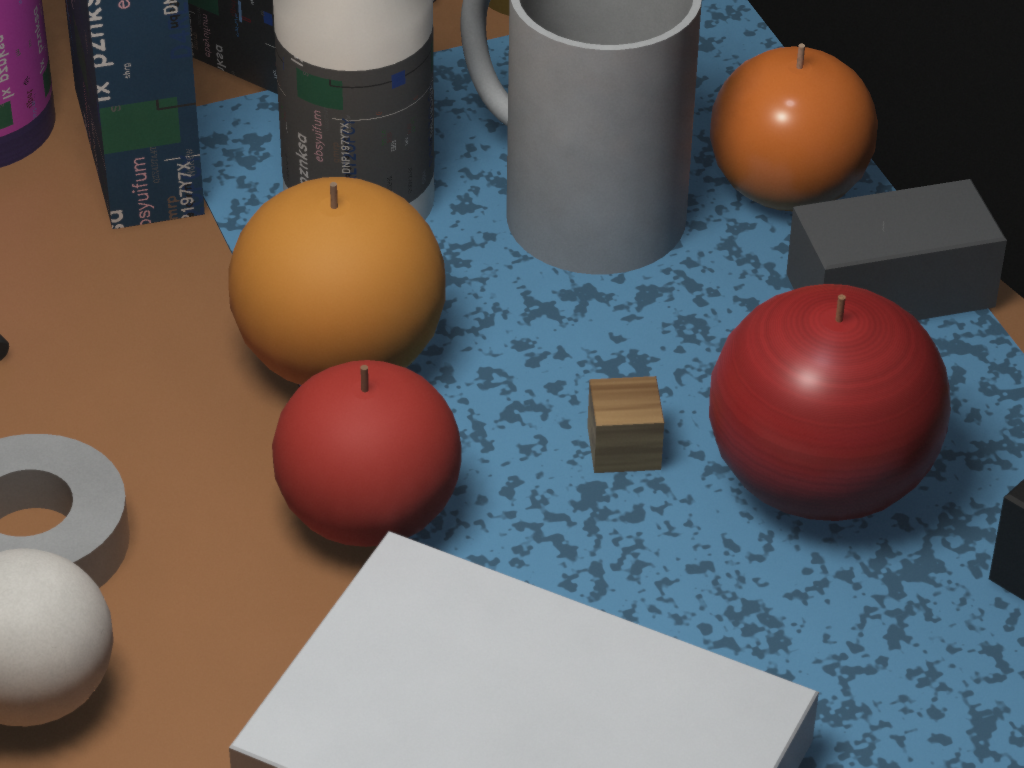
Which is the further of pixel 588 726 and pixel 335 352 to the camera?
pixel 335 352

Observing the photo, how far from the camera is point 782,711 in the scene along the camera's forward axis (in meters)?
0.901

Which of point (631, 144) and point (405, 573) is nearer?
point (405, 573)

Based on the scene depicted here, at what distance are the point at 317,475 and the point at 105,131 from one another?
0.651 ft

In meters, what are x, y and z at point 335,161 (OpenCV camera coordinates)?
(-0.066, -0.083, 1.075)

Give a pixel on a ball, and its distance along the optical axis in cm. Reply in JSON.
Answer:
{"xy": [49, 637], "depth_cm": 89.2}

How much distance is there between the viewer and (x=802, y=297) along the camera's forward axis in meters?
0.972

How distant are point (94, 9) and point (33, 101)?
0.102 metres

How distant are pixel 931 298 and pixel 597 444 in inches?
5.95

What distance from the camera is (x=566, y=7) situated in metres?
1.085

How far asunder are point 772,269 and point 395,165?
14.9cm

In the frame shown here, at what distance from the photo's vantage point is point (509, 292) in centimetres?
108.4

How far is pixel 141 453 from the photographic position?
3.346 feet

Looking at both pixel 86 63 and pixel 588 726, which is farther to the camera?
pixel 86 63

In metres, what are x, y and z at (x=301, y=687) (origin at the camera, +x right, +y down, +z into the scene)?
(-0.066, 0.096, 0.905)

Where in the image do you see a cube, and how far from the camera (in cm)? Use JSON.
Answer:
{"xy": [625, 424], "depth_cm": 99.8}

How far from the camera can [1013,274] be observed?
1662 millimetres

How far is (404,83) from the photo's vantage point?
1057mm

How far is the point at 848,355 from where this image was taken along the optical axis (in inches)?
37.41
